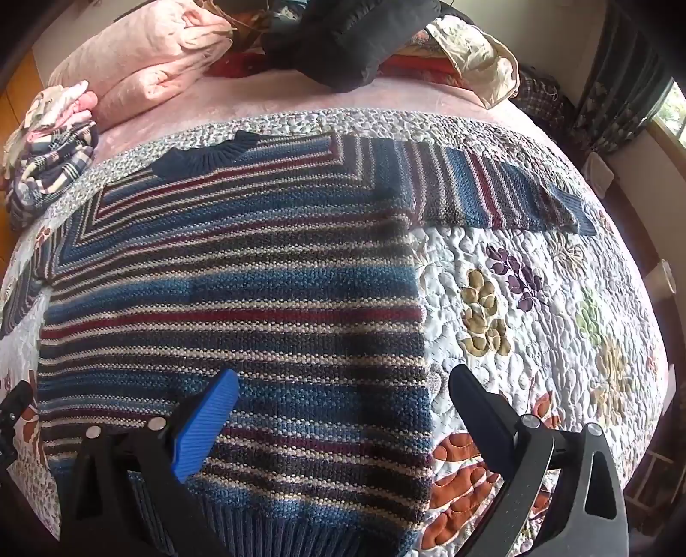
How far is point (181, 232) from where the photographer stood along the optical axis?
10.31 inches

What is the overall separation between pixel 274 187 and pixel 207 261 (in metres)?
0.117

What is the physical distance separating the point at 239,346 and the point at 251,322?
0.93 inches

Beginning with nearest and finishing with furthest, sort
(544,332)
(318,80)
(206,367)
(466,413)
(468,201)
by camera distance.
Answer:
(466,413)
(206,367)
(544,332)
(468,201)
(318,80)

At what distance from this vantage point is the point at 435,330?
8.91 inches

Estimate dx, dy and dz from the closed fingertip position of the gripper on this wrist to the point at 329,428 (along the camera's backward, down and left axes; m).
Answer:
(-0.051, 0.067, 0.012)

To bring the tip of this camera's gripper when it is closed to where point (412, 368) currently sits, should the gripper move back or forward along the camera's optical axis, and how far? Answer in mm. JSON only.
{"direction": "forward", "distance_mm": 62}

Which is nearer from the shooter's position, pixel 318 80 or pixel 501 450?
pixel 501 450

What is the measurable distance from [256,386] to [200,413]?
0.126 m

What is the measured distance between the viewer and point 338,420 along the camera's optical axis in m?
0.183

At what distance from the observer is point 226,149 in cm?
32.7

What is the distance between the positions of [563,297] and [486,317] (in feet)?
0.429

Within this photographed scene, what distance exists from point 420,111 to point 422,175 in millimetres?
243

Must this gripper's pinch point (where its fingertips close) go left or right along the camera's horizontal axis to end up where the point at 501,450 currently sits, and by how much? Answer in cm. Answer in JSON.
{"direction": "right", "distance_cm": 4.9}

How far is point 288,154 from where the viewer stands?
12.54 inches

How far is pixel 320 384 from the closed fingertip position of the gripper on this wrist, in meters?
0.079

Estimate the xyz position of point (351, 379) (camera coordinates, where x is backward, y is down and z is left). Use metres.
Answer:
(-0.197, 0.069, -0.006)

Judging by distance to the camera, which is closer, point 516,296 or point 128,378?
point 128,378

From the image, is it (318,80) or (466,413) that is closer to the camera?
(466,413)

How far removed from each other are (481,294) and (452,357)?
7.6 cm

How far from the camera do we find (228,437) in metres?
0.173

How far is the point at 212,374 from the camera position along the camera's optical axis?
19.5 cm

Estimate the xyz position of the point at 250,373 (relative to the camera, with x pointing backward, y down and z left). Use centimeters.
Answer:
(-19.8, 6.7, 7.6)

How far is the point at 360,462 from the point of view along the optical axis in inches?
6.64

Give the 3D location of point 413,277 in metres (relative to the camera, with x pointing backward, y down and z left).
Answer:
(-0.233, -0.012, -0.062)

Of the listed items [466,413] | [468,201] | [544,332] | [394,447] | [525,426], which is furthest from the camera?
[468,201]

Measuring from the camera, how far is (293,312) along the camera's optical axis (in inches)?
8.78
